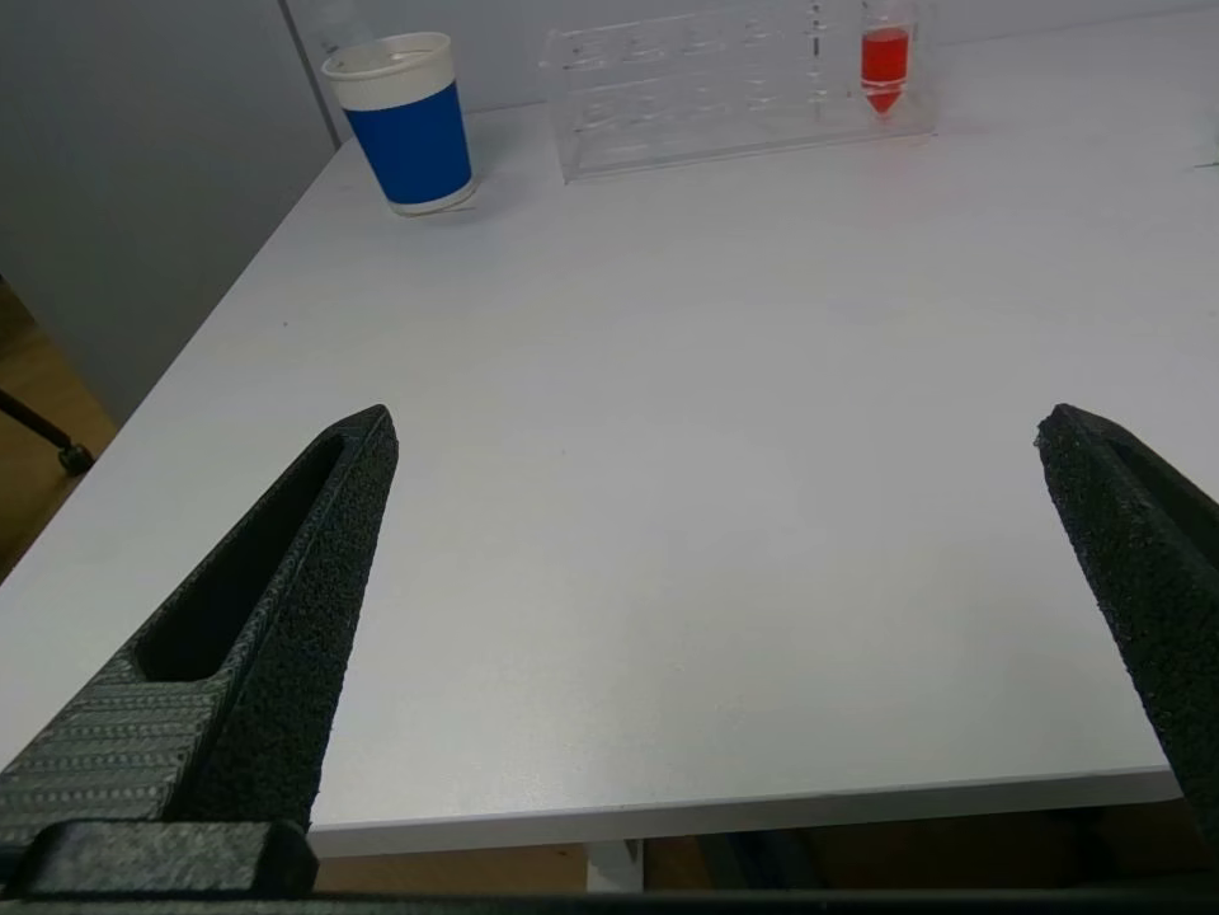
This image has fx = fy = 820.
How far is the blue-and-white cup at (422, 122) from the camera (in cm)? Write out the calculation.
Real size ~ 6.4 cm
Edge pixels: (356, 134), (461, 115)
Size in pixels = sqrt((461 - 356)**2 + (134 - 115)**2) = 107 px
Distance from the camera = focal length * real size / size in pixels = 820 * 6.4 / 107 = 49.0 cm
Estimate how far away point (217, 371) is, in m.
0.420
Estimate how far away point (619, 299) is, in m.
0.415
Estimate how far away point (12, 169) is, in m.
0.779
